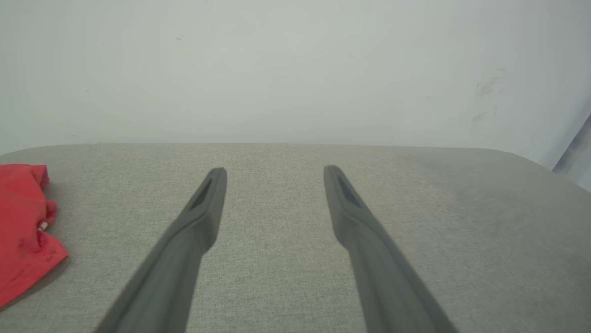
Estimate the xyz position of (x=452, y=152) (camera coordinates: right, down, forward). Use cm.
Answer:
(33.8, -3.1, 53.5)

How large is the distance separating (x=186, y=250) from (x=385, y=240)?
5.6 centimetres

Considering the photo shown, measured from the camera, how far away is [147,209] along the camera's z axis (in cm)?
27.5

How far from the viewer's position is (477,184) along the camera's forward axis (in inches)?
16.09

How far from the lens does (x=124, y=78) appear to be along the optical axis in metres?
0.513

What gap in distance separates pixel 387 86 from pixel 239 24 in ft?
1.314

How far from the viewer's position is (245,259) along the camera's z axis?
236mm

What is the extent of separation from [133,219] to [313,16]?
51.8 centimetres

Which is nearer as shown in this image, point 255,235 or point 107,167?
point 255,235

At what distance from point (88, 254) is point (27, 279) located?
0.148 ft

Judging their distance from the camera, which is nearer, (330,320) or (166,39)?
(330,320)

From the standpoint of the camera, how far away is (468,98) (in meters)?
0.719

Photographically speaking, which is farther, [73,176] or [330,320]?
[73,176]

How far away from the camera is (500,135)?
820 millimetres

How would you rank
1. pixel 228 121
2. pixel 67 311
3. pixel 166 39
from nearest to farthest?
pixel 67 311
pixel 166 39
pixel 228 121

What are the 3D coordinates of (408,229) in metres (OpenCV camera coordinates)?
(0.133, 0.075, 0.296)

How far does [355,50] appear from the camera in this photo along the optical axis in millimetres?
584

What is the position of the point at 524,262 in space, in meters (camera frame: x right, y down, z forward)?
(0.257, 0.108, 0.276)

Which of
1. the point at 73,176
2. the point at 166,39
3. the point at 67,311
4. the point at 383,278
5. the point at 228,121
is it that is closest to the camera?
the point at 383,278

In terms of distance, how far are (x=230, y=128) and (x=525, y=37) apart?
84.7cm

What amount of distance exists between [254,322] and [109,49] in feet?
1.927

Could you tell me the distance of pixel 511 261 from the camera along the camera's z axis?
0.275 meters

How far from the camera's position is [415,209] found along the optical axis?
1.084ft
